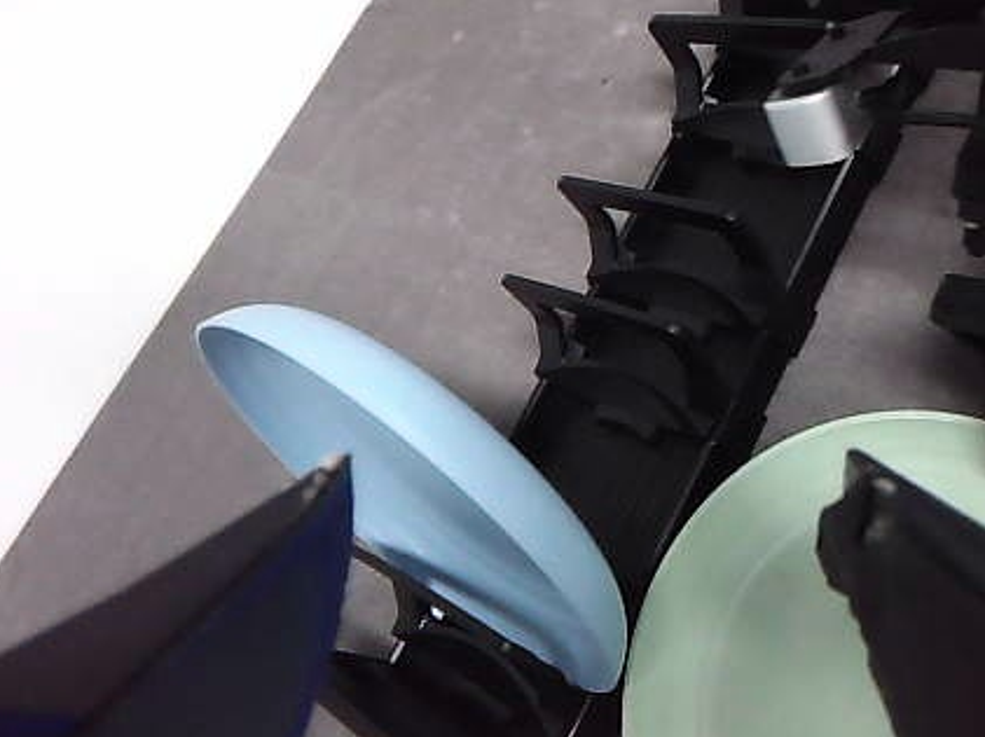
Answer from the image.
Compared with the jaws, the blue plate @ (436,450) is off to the left.
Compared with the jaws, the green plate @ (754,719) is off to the right.
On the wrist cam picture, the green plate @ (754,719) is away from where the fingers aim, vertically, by nine inches down.
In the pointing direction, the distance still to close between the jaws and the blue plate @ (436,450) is six inches.
